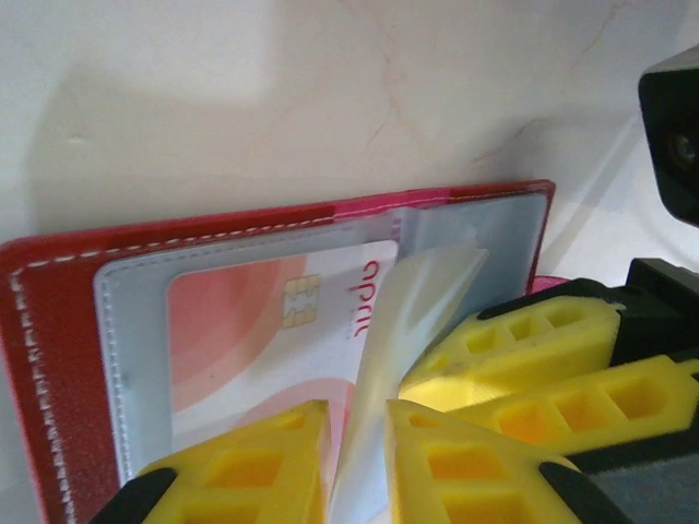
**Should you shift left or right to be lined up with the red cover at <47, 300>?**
left

